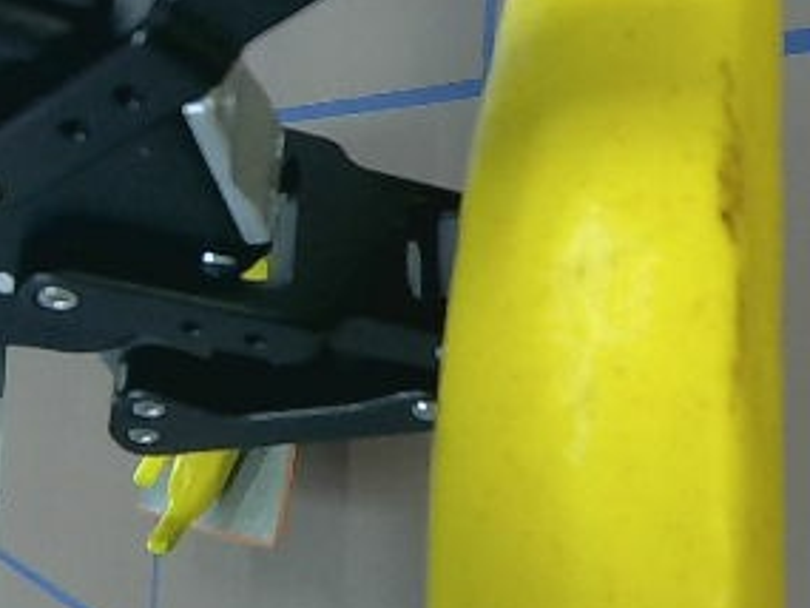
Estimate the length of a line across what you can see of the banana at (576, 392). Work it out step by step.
Actual size: about 3.9 cm
Endpoints: (442, 394), (780, 391)
Size in pixels = sqrt((780 - 442)^2 + (394 - 391)^2) = 338 px
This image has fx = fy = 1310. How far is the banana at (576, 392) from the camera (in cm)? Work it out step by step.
Distance from the camera = focal length * actual size / size in pixels = 1310 * 3.9 / 338 = 15.1 cm
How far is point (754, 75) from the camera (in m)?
0.160
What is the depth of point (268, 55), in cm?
90.7
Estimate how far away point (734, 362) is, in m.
0.145
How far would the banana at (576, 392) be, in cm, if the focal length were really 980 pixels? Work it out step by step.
Distance from the camera = focal length * actual size / size in pixels = 980 * 3.9 / 338 = 11.3 cm
